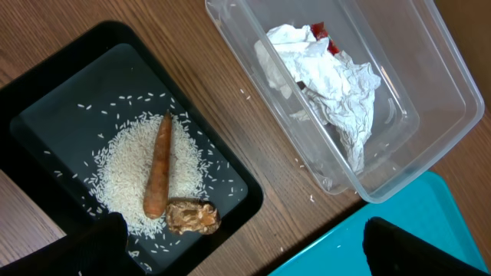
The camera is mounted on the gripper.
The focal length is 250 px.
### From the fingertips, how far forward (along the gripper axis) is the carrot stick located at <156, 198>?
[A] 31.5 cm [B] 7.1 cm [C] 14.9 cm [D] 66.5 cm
C

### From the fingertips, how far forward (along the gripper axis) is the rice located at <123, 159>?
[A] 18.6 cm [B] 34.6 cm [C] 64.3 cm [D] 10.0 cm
A

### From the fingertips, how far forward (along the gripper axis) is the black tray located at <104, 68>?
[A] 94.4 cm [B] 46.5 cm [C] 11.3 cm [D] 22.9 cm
D

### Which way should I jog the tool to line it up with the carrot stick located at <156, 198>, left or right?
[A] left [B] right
A

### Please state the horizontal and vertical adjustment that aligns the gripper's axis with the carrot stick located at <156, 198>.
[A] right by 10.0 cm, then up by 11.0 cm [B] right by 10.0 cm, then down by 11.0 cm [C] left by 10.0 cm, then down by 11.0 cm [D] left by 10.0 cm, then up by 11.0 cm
C

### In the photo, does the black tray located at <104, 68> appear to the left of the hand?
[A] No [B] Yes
B

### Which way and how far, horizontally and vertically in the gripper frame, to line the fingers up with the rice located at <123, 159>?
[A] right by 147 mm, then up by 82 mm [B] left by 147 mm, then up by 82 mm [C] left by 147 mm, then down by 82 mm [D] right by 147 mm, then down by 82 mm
C

